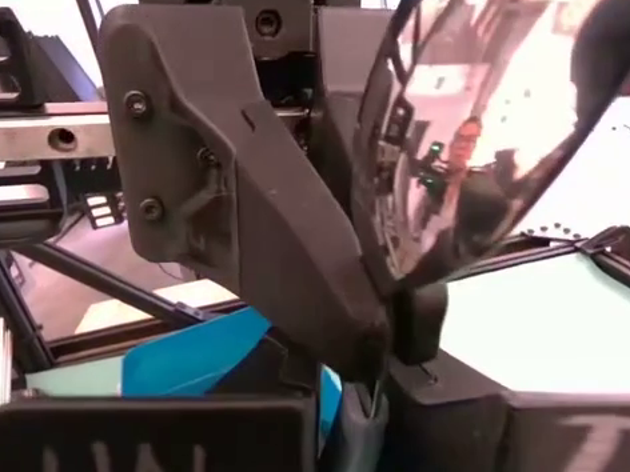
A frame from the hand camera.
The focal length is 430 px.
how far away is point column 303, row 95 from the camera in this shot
It's 4 in away.
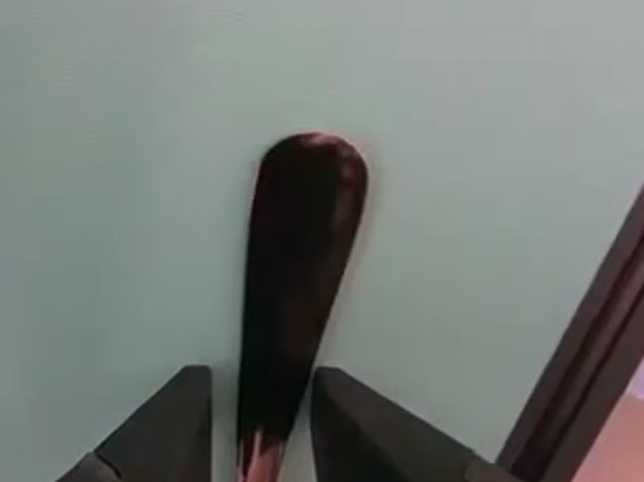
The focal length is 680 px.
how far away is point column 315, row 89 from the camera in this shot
It's 3 in away.
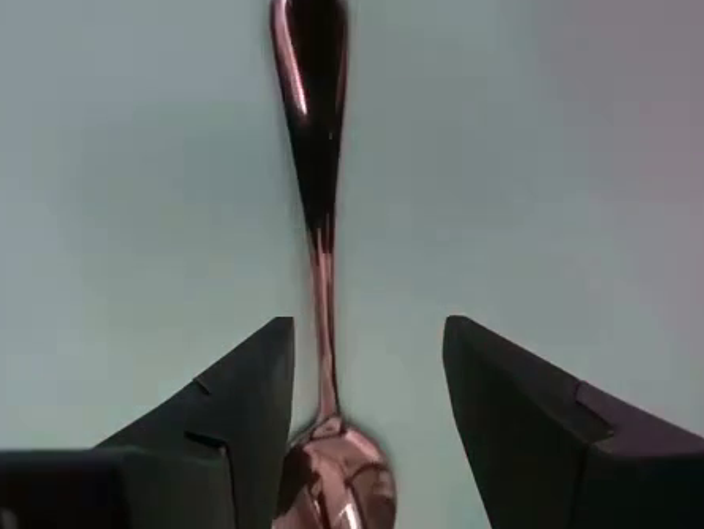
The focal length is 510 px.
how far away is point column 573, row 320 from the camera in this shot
It's 6 in away.
